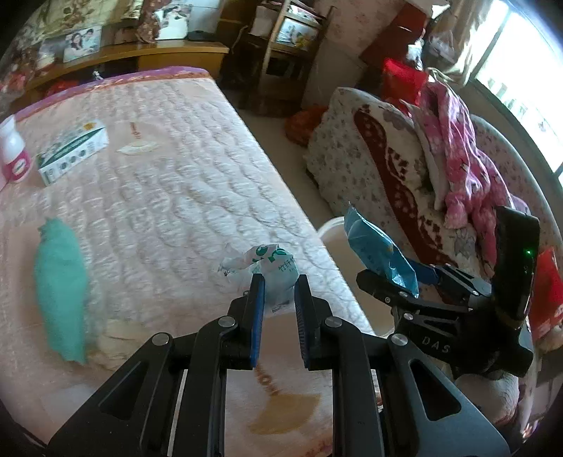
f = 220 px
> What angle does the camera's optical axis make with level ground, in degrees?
50 deg
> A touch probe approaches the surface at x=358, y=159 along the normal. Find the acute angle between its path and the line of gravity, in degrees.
85 deg
